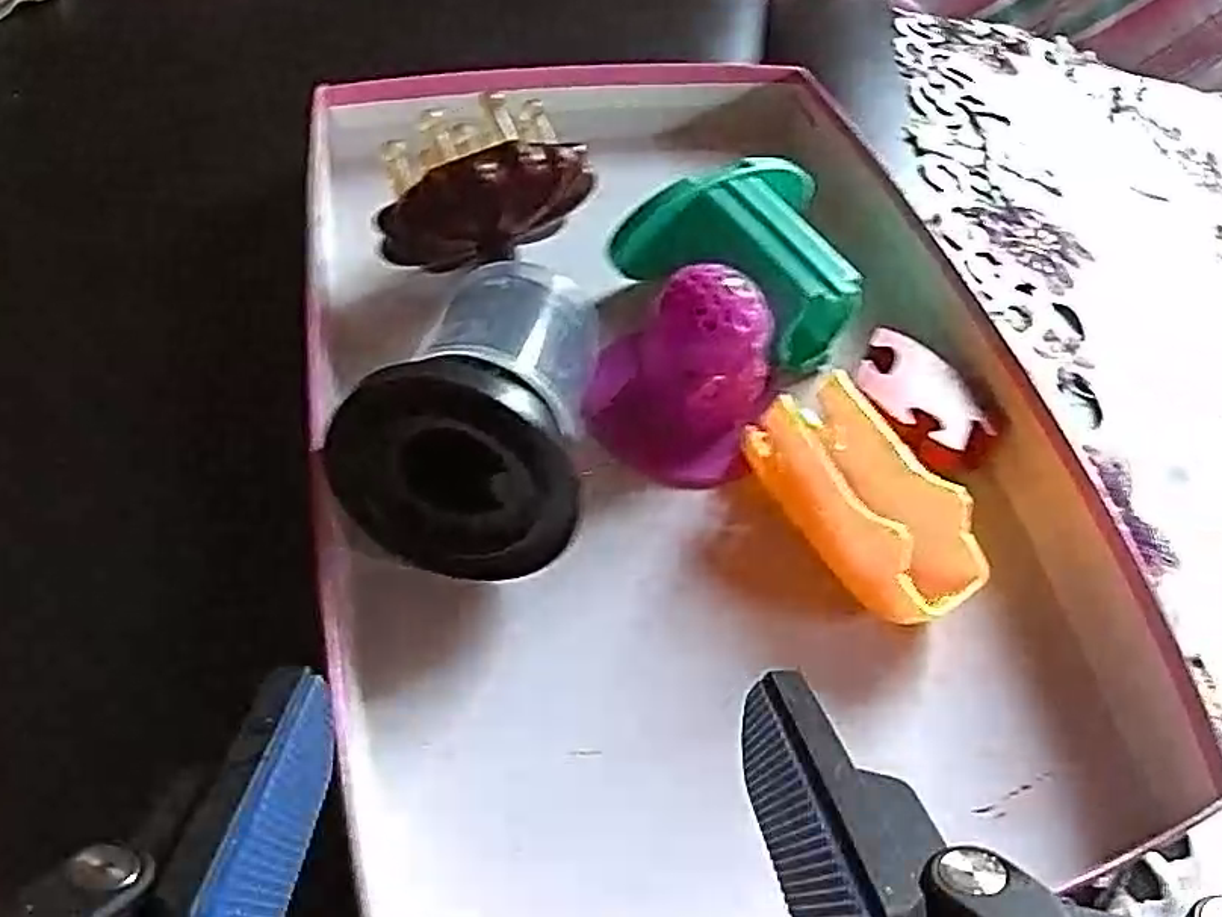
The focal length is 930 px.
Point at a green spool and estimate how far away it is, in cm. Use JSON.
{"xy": [747, 244], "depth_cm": 25.9}
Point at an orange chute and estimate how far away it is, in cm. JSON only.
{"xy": [870, 512], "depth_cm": 21.9}
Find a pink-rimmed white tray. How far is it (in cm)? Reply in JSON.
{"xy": [1059, 444], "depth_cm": 22.5}
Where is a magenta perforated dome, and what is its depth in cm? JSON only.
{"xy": [685, 366], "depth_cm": 23.3}
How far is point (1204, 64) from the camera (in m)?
0.526
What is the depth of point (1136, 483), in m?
0.259
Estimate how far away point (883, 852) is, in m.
0.079
